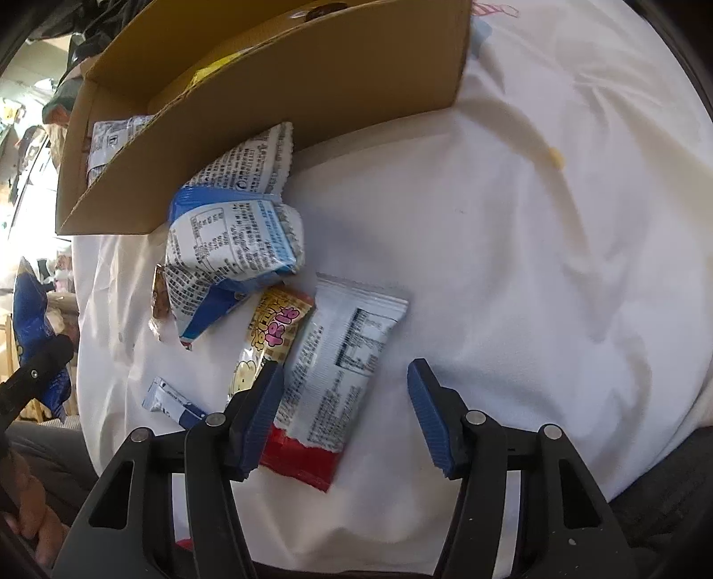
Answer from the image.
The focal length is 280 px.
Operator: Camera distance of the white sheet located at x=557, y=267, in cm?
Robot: 9.4 cm
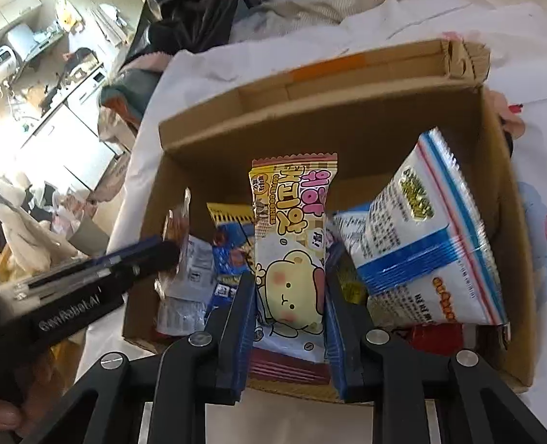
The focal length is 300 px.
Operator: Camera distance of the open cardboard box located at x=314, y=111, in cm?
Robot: 20.0 cm
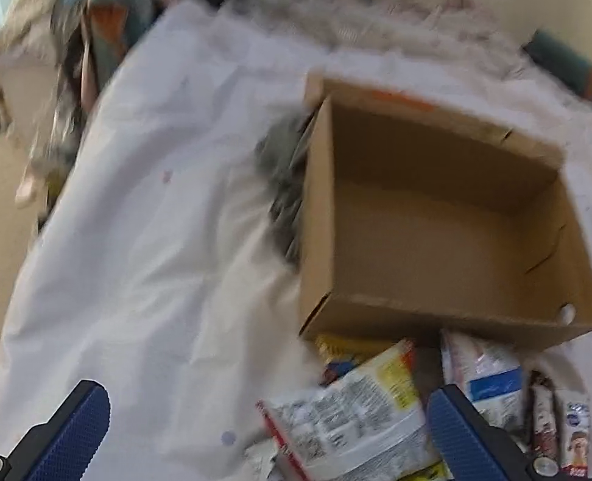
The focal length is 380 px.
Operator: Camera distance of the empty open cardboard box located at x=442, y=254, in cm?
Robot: 35.7 cm
